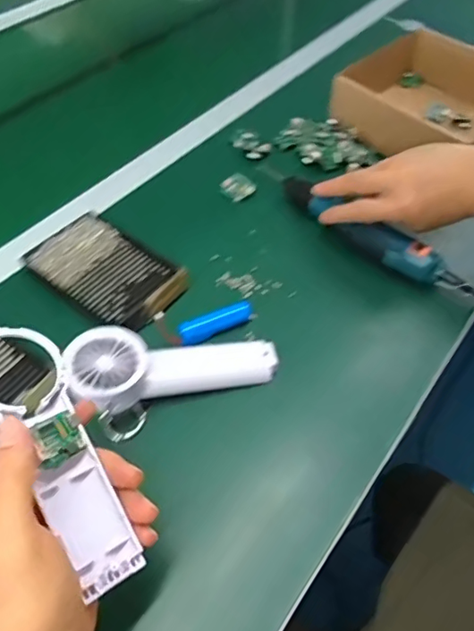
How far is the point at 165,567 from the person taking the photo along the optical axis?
1.385ft

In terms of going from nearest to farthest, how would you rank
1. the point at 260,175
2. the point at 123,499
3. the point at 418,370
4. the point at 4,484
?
the point at 4,484, the point at 123,499, the point at 418,370, the point at 260,175

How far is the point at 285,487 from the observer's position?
44.7cm

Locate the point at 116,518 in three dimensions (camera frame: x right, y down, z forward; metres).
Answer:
(-0.073, 0.125, 0.335)

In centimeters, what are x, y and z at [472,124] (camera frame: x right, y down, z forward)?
(33.5, -27.1, 72.4)

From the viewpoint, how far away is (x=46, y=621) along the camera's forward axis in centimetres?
26.6

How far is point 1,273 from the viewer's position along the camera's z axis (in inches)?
20.72

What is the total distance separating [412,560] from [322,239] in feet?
1.120

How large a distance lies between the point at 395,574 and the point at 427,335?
242 mm

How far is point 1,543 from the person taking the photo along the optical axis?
0.267 m

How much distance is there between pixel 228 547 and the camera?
0.434 m

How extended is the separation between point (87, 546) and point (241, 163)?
463 millimetres

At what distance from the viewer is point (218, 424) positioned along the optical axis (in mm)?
454

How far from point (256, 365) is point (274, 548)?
0.495 feet

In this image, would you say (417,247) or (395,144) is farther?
(395,144)

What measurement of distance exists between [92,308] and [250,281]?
0.154m

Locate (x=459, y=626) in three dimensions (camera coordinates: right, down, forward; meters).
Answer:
(0.210, 0.293, 0.486)

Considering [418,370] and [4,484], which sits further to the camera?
[418,370]

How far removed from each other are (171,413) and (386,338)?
21.6 centimetres

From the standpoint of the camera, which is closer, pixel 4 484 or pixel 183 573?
pixel 4 484

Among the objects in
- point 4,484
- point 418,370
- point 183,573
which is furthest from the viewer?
point 418,370

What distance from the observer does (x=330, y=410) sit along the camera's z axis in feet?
1.545

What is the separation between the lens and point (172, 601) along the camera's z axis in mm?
414
